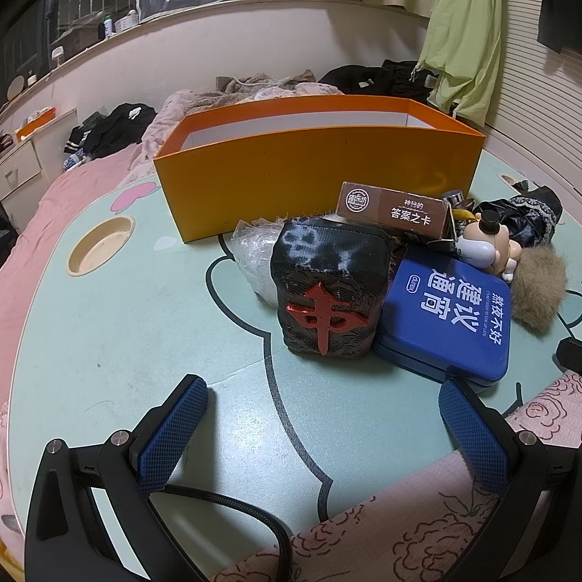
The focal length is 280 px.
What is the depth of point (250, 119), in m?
0.217
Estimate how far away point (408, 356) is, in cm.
10.9
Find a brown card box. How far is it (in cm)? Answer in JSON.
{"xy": [395, 210], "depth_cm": 12.3}
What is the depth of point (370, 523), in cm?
7.1
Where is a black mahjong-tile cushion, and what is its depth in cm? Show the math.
Position in the image: (331, 291)
Endpoints: (274, 281), (385, 294)
Size in the image = √((385 - 274)² + (294 - 281)²) = 112 px
Physical size ≈ 3.5 cm
Depth = focal length · physical size / size in the image = 280 · 3.5 / 112 = 8.8 cm
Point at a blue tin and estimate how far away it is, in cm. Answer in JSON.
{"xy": [451, 313], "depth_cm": 11.2}
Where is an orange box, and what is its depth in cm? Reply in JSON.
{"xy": [315, 165], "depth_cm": 15.5}
